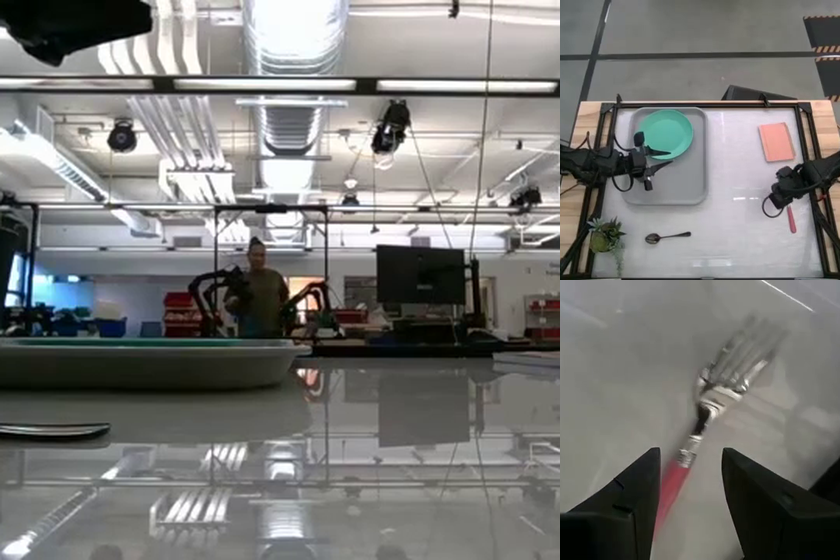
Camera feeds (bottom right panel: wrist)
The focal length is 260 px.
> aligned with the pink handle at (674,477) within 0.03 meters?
No
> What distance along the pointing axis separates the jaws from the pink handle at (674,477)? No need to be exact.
6 centimeters along the approach axis.
